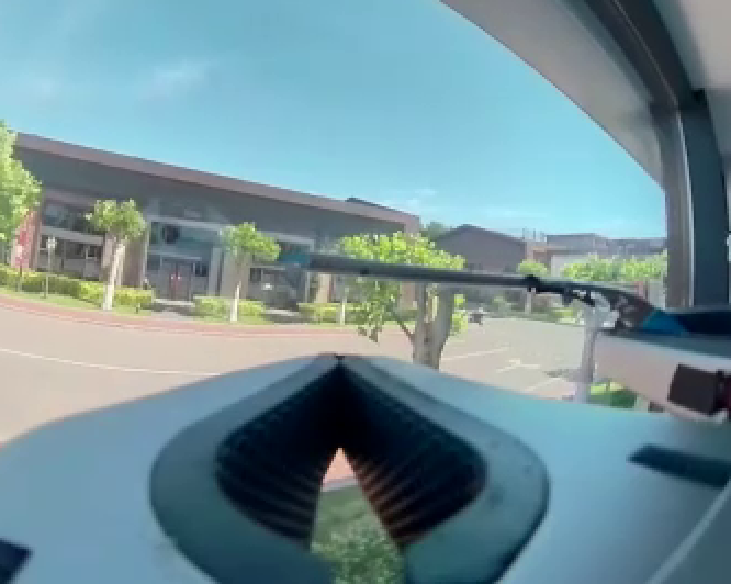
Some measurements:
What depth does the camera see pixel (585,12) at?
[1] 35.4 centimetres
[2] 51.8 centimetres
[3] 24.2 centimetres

[2]

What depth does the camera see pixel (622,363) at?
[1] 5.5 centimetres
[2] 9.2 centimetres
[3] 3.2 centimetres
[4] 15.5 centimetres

[4]

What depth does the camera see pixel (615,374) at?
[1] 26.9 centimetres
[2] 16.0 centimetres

[2]

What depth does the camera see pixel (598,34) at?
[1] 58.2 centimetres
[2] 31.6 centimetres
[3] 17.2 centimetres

[1]

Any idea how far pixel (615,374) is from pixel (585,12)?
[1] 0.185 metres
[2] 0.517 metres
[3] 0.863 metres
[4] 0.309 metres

[3]

